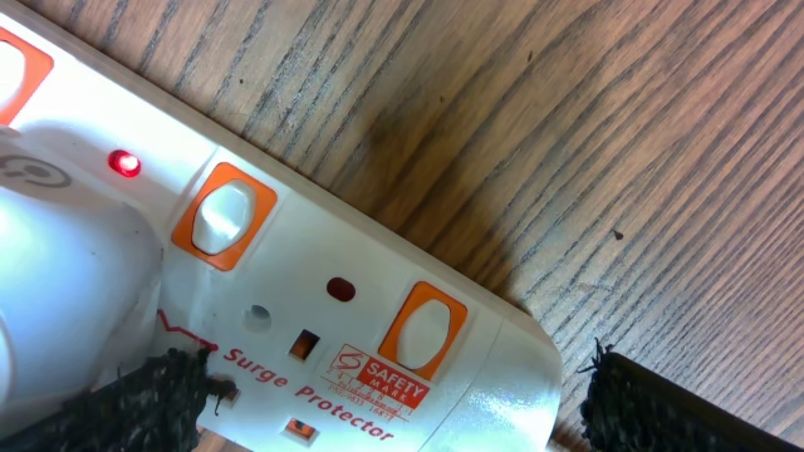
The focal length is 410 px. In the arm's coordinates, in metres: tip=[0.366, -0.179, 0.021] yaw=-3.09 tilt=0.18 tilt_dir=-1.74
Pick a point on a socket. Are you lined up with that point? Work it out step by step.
Socket: pixel (352, 339)
Spot straight below the gripper: (396, 357)
Offset right in the picture ≈ -0.011 m
Offset up in the picture ≈ 0.005 m
Picture right, in the arm's axes = (cos(yaw), sin(yaw)) = (cos(-3.09), sin(-3.09)) = (-0.999, -0.052)
Picture up, in the arm's axes = (-sin(yaw), cos(yaw)) = (0.052, -0.999)
Move = offset right × picture right + offset up × picture up = -0.011 × (-0.999, -0.052) + 0.005 × (0.052, -0.999) = (0.011, -0.004) m
Goal = tip + move = (0.366, -0.179) + (0.011, -0.004) = (0.377, -0.183) m
Length of the move = √(0.011² + (-0.004)²) = 0.012 m
Lined up (within 0.02 m)? 0.012 < 0.02, so yes
